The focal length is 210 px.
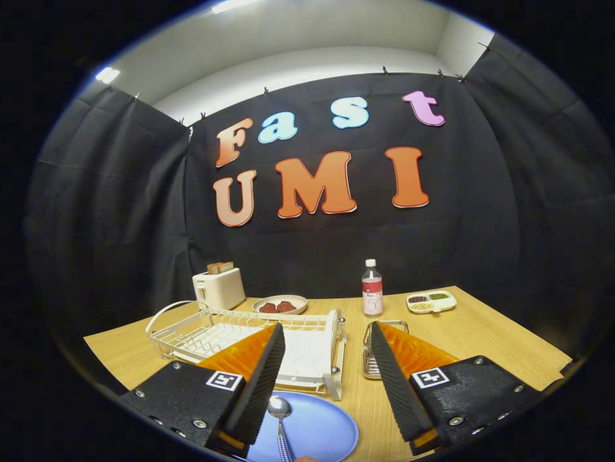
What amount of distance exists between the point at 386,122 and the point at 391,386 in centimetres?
99.4

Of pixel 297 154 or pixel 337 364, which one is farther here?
pixel 297 154

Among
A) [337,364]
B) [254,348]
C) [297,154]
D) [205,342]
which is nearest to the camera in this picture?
[254,348]

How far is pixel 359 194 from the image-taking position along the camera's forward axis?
31.59 inches

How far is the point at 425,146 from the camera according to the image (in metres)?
0.71

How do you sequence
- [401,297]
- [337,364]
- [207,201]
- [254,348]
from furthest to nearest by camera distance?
[207,201] → [401,297] → [337,364] → [254,348]

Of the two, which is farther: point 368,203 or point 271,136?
point 271,136

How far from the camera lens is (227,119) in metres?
1.04

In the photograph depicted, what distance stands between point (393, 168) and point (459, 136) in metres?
0.39

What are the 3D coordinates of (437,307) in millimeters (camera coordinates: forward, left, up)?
(455, -351, -238)

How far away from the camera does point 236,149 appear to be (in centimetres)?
100.5

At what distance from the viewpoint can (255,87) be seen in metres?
1.03

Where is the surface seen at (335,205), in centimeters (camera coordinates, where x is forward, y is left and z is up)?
(83.2, -11.1, 12.0)

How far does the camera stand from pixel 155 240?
905 mm

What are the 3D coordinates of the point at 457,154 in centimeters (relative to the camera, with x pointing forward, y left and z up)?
(66.7, -62.1, 38.6)

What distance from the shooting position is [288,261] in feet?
2.94

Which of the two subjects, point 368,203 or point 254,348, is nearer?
point 254,348

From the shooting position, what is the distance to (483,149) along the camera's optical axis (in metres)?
0.62

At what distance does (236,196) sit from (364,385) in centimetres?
99.4

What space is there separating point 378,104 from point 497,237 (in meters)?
0.86

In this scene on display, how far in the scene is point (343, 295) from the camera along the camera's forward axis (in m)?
0.81

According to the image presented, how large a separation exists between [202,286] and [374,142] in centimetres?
91.0

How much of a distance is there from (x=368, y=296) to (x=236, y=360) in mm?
490
